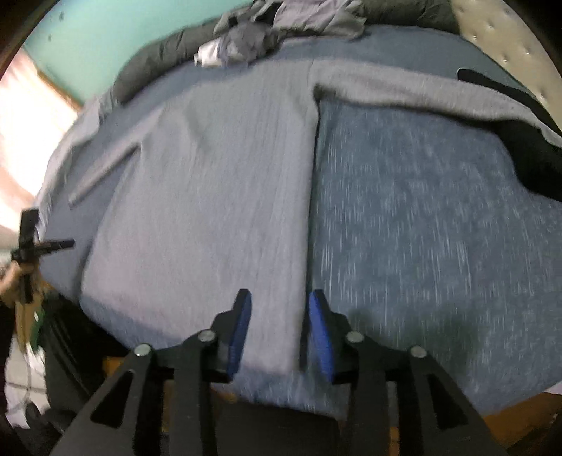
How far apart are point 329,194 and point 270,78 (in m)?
0.35

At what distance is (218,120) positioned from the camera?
0.37 metres

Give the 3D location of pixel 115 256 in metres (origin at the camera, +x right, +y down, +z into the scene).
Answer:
(-0.309, 0.032, 0.317)

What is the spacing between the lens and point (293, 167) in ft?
0.83

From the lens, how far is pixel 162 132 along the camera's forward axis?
435 millimetres

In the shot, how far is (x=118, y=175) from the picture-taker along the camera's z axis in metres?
0.45

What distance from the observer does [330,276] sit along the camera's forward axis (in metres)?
0.19

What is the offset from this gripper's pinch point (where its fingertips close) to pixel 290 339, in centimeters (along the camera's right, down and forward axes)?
(0.9, 5.3, 4.8)

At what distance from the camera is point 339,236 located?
20.8 cm

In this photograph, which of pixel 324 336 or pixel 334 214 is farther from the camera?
pixel 334 214

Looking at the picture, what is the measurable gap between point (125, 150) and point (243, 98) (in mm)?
373

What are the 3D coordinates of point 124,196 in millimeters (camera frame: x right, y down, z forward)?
(-353, -98, 388)

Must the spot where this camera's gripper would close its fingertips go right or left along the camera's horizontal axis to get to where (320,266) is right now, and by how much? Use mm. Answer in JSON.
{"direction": "right", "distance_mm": 37}

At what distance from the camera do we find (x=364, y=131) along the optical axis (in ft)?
0.86

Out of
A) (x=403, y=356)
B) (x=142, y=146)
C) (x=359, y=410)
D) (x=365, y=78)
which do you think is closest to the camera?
(x=359, y=410)

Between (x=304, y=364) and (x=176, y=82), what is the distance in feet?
3.17

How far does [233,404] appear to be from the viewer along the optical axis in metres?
0.17

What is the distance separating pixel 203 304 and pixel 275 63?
56.6 cm

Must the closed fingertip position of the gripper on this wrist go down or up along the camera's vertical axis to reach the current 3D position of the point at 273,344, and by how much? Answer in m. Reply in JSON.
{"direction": "down", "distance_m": 0.059}

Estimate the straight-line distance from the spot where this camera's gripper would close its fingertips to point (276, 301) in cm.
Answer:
6.8

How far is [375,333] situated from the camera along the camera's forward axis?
0.516 ft

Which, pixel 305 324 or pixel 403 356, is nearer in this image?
pixel 403 356

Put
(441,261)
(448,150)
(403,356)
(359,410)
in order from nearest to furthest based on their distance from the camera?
(359,410), (403,356), (441,261), (448,150)

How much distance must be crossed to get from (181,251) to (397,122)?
1.170 feet

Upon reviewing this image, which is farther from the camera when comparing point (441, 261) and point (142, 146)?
point (142, 146)

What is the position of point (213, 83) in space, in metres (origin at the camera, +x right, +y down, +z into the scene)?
(-0.187, -0.444, 0.471)

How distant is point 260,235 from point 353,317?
127 millimetres
